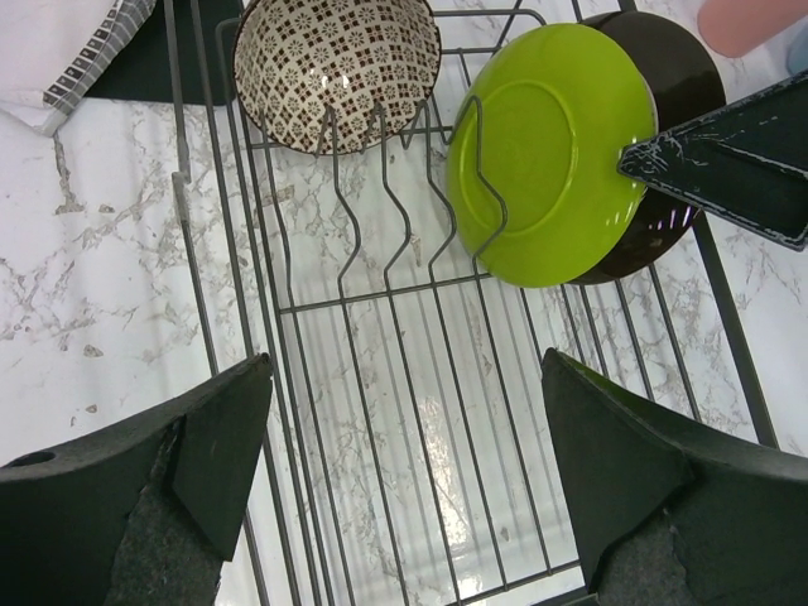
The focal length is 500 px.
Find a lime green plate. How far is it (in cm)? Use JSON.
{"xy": [564, 100], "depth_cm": 25.9}
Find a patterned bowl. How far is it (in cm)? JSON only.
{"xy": [309, 56], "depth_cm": 31.1}
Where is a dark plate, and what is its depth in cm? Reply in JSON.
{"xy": [679, 72], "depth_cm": 24.7}
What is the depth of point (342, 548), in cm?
30.1
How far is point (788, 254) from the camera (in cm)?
41.8
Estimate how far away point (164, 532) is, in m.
0.086
